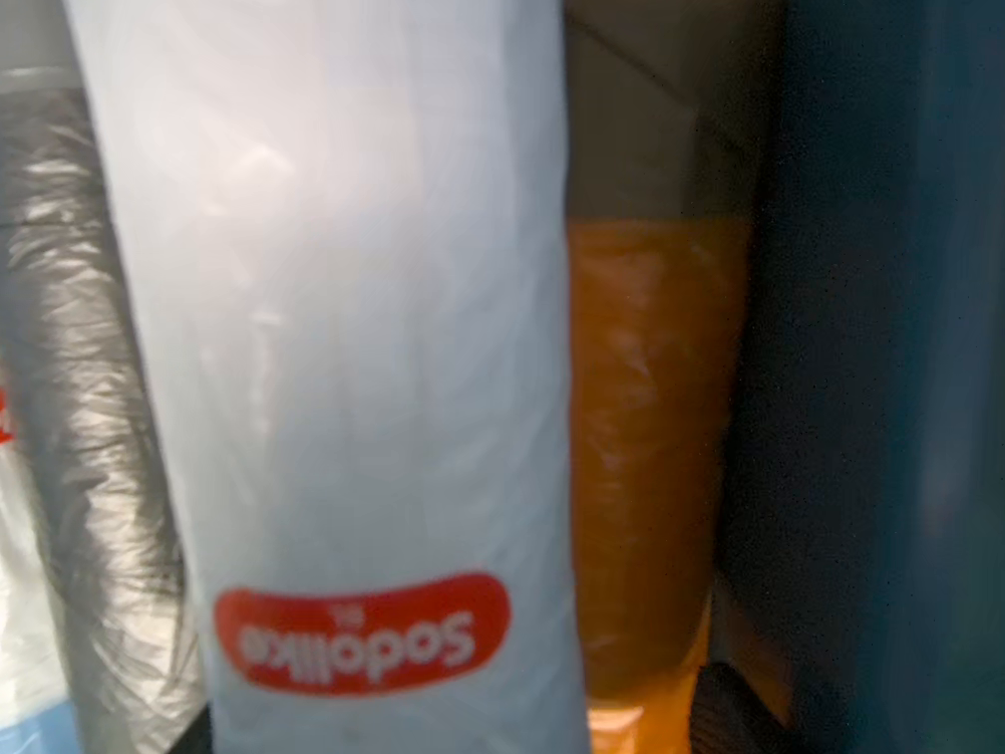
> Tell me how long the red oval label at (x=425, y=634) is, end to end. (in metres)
0.027 metres
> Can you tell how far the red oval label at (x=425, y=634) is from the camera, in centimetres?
6.1 centimetres
